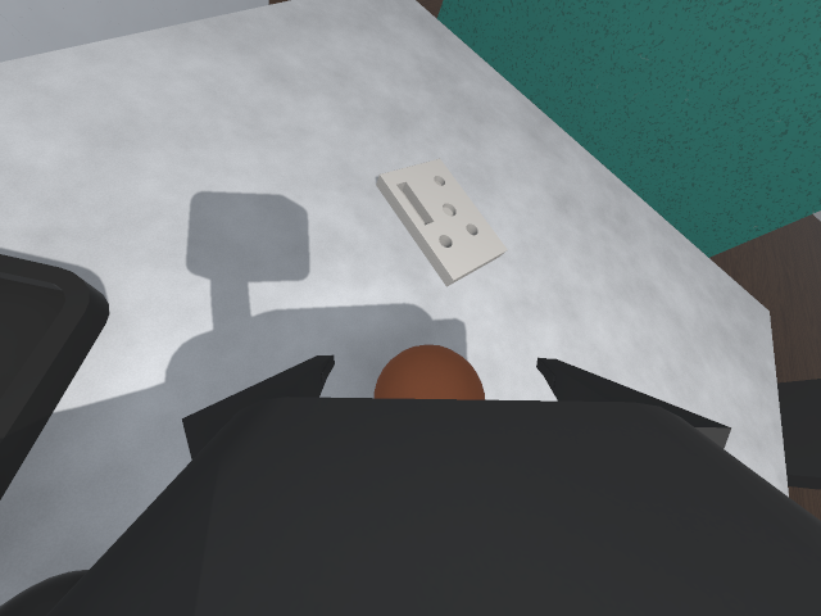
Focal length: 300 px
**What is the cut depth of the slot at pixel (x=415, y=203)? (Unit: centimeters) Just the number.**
1

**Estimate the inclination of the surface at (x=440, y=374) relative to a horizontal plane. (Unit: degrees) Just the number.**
21

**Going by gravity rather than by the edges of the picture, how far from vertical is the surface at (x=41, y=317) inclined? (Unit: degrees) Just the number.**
90

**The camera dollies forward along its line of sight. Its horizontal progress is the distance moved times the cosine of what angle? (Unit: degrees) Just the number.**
60

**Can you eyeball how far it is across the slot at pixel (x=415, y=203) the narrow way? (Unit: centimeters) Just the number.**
1

